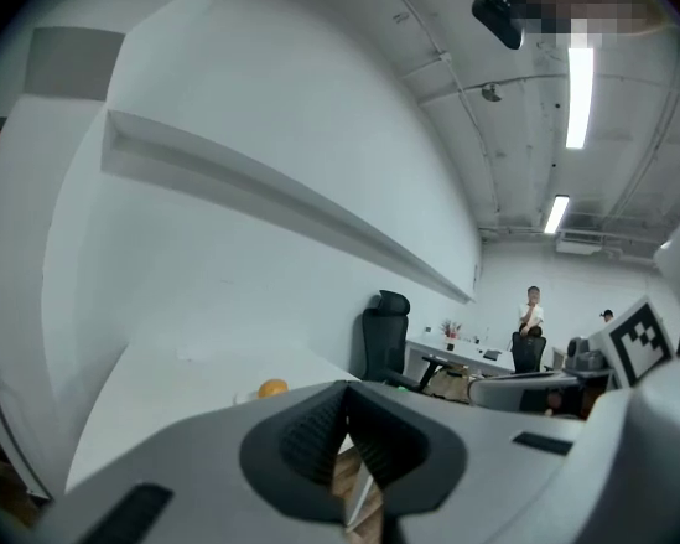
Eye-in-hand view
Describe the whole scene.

A wide, fisheye view from behind a dark gripper shows a white table with a round orange item on it, next to a white wall with a long recess. Further back are black office chairs, a white desk with various things on it, and a person in a white top standing behind a chair. Bright strip lights hang from the ceiling, and a black-and-white square marker is visible on the right.

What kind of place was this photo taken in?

An office-like indoor room

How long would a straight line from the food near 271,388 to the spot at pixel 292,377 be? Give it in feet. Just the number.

0.7

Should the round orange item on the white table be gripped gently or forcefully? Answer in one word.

Gently

